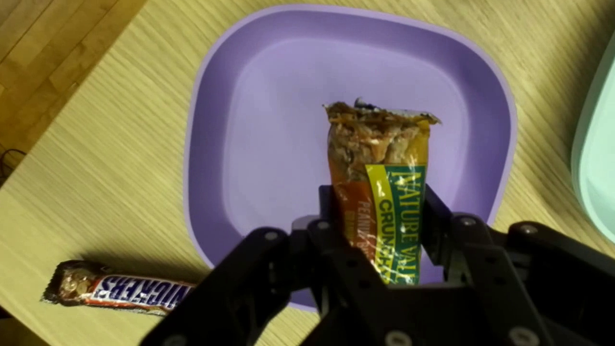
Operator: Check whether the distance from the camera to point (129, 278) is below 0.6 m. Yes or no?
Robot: Yes
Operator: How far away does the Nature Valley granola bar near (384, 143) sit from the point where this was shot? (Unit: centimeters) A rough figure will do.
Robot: About 14 cm
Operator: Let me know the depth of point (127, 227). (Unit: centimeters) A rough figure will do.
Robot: About 26 cm
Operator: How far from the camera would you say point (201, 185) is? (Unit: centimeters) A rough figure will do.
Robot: About 23 cm
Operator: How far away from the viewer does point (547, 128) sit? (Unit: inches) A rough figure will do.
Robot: About 8 in
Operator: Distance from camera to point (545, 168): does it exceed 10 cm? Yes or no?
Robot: Yes
